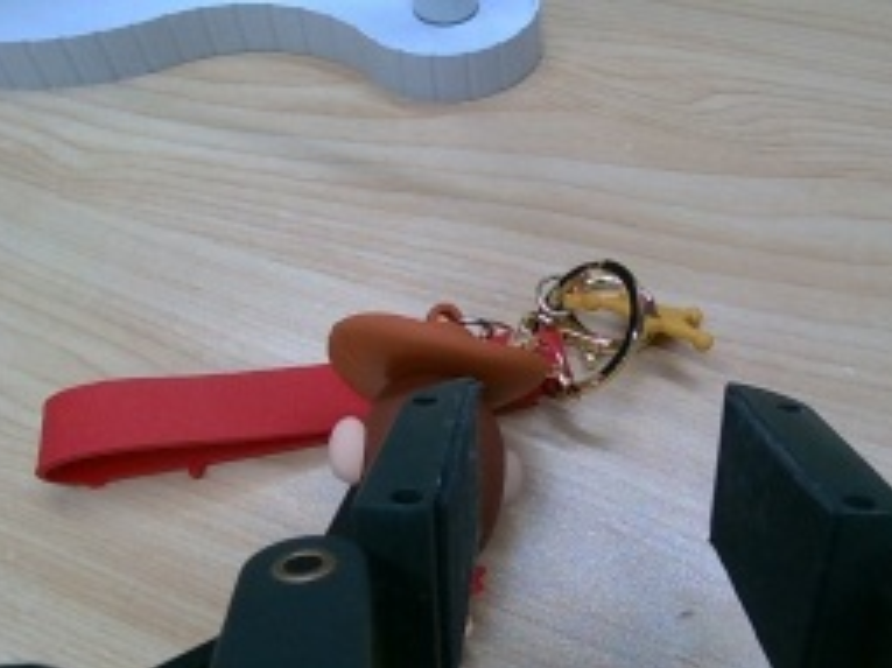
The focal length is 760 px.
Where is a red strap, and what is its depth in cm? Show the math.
Position in the image: (127, 428)
Edge pixels: (194, 378), (204, 469)
Apparent size = √((204 − 194)² + (469 − 378)²) = 92 px
Real size ≈ 1.9 cm
Depth = focal length × real size ÷ apparent size = 760 × 1.9 ÷ 92 = 15.7 cm
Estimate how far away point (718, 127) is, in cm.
22.0
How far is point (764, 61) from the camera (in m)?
0.238
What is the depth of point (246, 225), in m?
0.197
